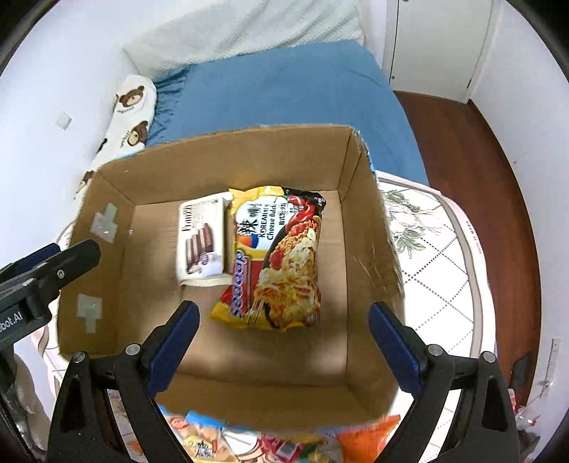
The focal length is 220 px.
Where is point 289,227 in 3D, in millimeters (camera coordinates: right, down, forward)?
(6, -14, 228)

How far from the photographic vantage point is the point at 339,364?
20.7cm

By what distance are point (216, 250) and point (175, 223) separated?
9.7 centimetres

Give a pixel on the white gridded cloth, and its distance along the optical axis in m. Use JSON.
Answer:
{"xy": [437, 271], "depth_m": 0.221}

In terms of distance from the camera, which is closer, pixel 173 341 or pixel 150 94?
pixel 173 341

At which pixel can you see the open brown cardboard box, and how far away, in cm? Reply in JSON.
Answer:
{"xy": [359, 185], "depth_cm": 19.5}

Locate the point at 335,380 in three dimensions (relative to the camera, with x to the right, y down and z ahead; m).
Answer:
(0.056, 0.152, 0.200)

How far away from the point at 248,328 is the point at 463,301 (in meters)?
0.268

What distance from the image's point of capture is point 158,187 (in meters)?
0.261

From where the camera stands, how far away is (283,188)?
259 mm

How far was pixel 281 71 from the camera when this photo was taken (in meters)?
0.828

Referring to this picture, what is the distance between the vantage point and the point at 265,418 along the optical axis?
124 millimetres

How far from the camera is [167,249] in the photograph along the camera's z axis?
27.1 centimetres

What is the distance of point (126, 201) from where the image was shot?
10.99 inches

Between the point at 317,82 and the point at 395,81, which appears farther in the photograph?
the point at 395,81

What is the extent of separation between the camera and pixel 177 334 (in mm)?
79

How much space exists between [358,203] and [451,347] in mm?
212

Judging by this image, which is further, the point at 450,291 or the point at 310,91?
the point at 310,91

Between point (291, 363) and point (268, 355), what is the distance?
0.086 ft
